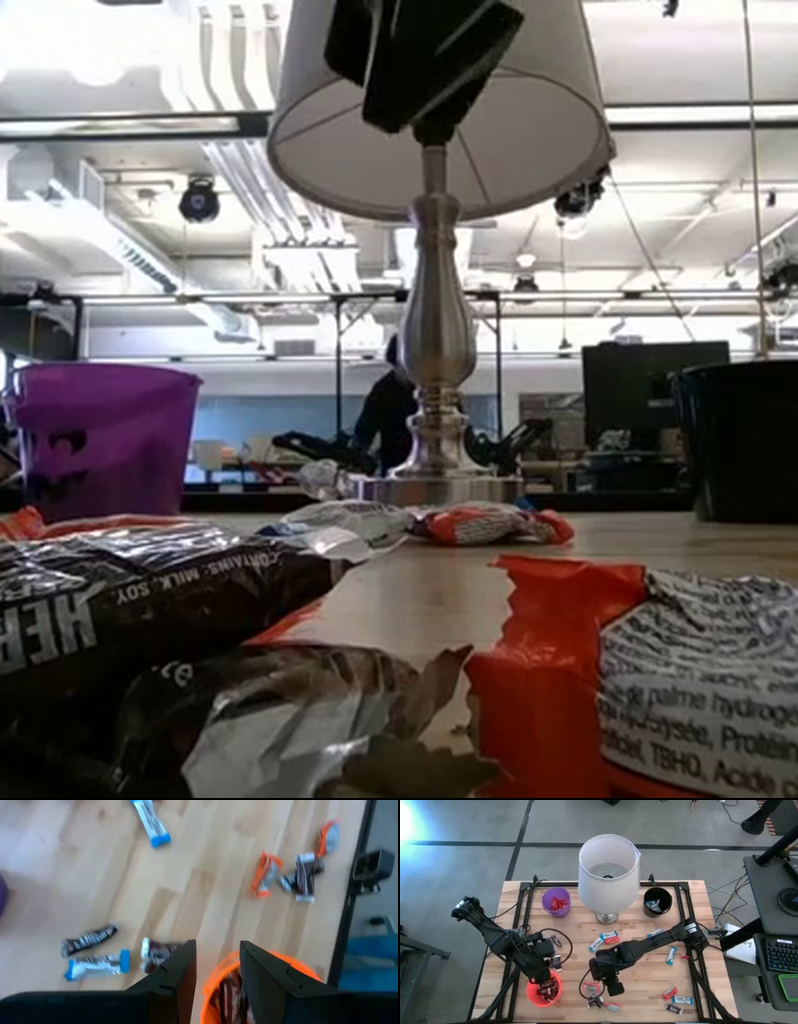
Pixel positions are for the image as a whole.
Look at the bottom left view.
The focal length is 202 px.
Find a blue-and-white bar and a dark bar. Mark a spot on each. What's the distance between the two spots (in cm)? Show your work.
Blue-and-white bar: at (99, 964), depth ≈ 28.2 cm
Dark bar: at (89, 940), depth ≈ 28.9 cm
Offset across the image ≈ 3.8 cm
Depth offset = 28.9 − 28.2 = 0.7 cm
Distance = √(offset across the image² + depth offset²) = √(3.8² + 0.7²) = 3.9 cm
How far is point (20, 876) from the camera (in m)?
0.306
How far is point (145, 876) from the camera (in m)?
0.326
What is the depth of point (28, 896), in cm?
30.4
